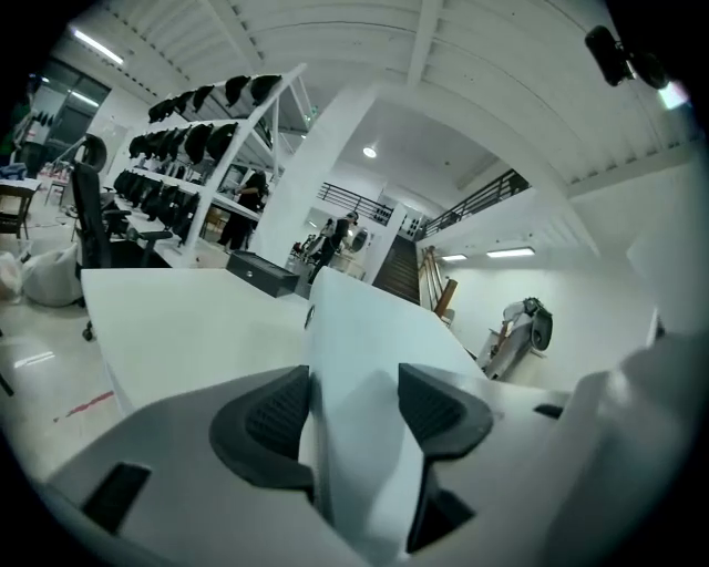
What is the depth value of the surface at 218,228 in cm? Number only.
423.3
how far away is the board @ 360,333 from the surface at 468,295
Answer in cm. Number only.
497.1
Let me know the depth of the surface at 334,261. Answer in cm. Number only.
338.5
Looking at this photo, is the surface at 402,391 farther from the camera than the surface at 345,318?
no
